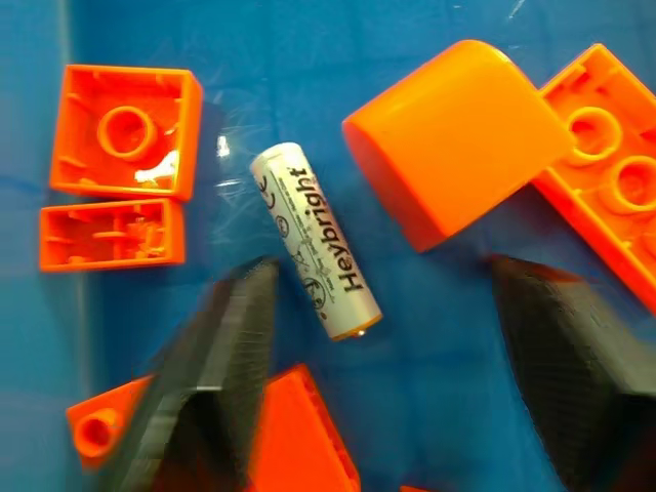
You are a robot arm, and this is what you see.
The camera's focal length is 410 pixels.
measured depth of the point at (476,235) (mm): 106
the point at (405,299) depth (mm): 106
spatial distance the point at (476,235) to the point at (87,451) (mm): 103
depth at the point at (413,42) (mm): 113
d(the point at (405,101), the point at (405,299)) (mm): 51
